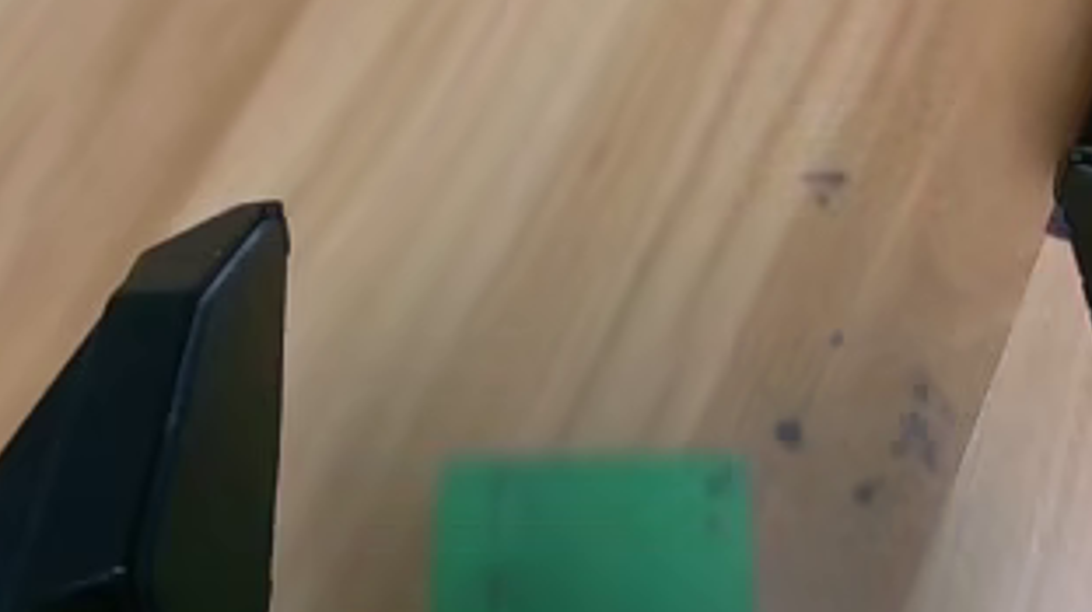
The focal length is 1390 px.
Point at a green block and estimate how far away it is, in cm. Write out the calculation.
Location: (586, 599)
Edges: (428, 610), (754, 610)
Size in pixels = 754 - 428 = 326 px
True size ≈ 4.1 cm
Depth = focal length * true size / size in pixels = 1390 * 4.1 / 326 = 17.5 cm
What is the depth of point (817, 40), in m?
0.250
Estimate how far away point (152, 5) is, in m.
0.280
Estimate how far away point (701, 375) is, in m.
0.224
